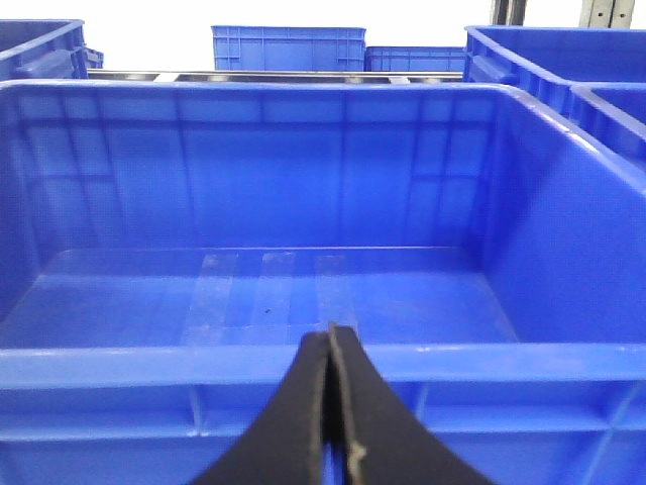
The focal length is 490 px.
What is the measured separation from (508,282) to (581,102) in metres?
0.149

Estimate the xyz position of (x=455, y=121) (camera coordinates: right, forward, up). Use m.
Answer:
(0.107, 0.415, 0.092)

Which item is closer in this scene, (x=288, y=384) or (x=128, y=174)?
(x=288, y=384)

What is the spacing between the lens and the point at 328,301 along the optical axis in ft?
1.330

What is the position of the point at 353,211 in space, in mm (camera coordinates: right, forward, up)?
(24, 451, 19)

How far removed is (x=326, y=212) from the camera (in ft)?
1.477

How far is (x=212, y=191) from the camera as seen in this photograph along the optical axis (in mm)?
435

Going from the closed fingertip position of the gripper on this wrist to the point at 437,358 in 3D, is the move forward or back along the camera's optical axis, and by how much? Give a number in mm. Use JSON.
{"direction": "forward", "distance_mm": 30}

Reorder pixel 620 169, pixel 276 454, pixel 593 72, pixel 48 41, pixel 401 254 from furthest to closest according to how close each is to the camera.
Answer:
pixel 593 72 → pixel 48 41 → pixel 401 254 → pixel 620 169 → pixel 276 454

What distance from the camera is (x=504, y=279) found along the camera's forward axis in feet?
1.305

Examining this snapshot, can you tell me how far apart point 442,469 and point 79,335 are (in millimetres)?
367

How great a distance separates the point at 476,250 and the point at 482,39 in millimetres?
299

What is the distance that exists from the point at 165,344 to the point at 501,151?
0.993ft

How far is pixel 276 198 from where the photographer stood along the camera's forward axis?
441 mm

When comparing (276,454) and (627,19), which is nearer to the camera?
(276,454)

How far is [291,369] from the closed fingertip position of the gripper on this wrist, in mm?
25

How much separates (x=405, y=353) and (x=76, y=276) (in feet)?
1.205

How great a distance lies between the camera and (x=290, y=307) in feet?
1.308

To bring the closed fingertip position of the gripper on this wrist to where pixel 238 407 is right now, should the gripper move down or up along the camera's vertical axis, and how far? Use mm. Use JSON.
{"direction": "down", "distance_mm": 26}

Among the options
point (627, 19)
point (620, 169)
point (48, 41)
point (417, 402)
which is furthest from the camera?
point (627, 19)

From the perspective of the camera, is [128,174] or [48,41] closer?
[128,174]

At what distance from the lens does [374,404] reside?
81mm

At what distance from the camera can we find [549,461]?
0.595 feet

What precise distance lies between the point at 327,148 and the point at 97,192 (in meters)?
0.203

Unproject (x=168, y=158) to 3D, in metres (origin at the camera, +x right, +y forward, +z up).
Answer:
(-0.134, 0.418, 0.062)

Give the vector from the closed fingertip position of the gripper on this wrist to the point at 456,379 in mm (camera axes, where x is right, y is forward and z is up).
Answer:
(37, 26, -11)

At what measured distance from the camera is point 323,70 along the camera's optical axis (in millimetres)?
1230
